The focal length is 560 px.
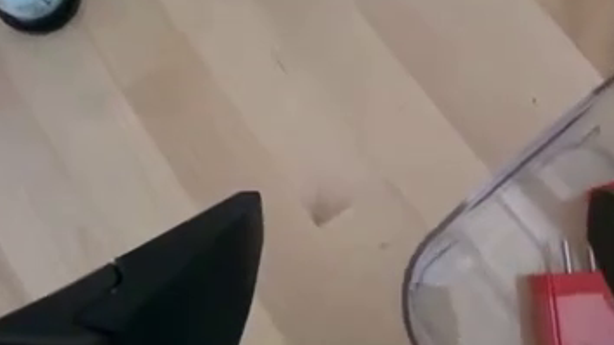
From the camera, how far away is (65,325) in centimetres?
6.5

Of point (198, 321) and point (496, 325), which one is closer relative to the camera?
point (198, 321)

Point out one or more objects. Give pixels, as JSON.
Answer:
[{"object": "clear bin", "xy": [512, 210]}]

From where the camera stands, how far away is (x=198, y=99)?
1.085ft

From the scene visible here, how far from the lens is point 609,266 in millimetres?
96

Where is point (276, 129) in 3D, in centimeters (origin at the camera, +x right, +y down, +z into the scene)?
(-1.6, -2.5, 32.4)

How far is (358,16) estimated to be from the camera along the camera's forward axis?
333 millimetres

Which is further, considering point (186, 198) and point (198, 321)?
point (186, 198)

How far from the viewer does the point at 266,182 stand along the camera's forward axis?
31.9 cm

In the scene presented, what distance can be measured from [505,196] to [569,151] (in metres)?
0.047

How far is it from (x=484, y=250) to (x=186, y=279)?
251 millimetres

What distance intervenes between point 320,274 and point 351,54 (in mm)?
127

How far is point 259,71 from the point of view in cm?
33.1

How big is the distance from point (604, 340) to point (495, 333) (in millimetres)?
54

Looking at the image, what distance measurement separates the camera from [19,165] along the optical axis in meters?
0.331

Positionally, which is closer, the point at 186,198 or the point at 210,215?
the point at 210,215

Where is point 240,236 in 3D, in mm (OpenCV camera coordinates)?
(-11, 11, 98)

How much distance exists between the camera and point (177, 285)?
3.05 inches
